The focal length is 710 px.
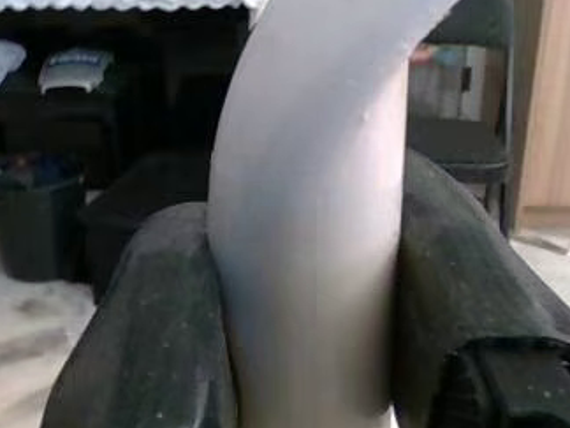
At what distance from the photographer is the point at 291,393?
0.08 m

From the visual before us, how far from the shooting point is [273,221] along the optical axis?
0.227ft

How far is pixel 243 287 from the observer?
0.07 meters

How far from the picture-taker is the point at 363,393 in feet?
0.27

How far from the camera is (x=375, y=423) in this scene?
89 mm

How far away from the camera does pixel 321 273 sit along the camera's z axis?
7.1 cm

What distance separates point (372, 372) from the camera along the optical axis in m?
0.08

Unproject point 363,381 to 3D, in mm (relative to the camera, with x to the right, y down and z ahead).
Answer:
(9, 19, 82)

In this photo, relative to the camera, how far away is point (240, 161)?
0.07 metres

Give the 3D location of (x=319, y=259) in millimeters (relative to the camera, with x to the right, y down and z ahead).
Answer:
(3, 4, 70)

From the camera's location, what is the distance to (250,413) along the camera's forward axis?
0.275 feet
